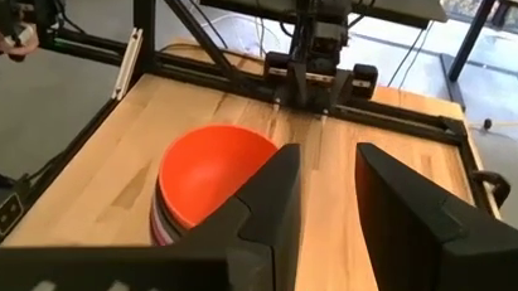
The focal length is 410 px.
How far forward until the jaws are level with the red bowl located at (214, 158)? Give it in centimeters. 33.4
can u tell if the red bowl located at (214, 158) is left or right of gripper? left
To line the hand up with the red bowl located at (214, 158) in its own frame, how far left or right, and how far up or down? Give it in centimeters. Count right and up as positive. -10.5, -19.2
